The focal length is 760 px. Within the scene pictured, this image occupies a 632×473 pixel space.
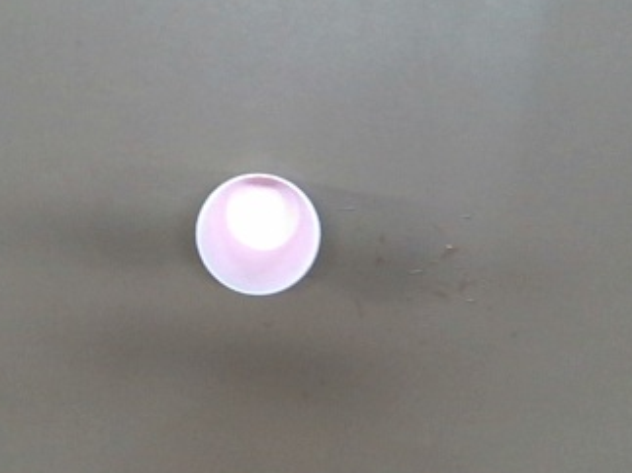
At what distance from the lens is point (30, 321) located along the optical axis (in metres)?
0.556

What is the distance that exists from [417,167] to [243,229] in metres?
0.132

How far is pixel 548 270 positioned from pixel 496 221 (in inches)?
2.13

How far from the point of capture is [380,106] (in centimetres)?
53.7

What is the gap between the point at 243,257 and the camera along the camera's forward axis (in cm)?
52.5

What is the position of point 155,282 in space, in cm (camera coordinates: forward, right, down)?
(55.4, -11.9, 3.4)

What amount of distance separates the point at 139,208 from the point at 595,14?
0.346 m

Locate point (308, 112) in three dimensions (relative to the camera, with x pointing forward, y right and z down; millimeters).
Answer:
(535, -6, -88)

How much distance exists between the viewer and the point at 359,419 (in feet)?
1.911

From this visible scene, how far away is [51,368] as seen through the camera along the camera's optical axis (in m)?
0.563

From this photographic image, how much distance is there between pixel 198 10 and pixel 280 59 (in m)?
0.066

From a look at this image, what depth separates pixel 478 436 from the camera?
59.0 cm

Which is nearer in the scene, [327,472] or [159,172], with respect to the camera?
[159,172]

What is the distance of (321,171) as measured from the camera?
21.44 inches

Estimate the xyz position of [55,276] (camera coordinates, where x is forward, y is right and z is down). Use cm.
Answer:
(55.0, -19.3, 3.0)

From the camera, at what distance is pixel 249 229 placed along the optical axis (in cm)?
53.2

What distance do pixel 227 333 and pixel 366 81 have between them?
210 millimetres

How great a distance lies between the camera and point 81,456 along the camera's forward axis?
0.578 meters

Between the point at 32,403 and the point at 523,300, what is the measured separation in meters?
0.378

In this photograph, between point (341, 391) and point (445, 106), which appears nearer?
point (445, 106)
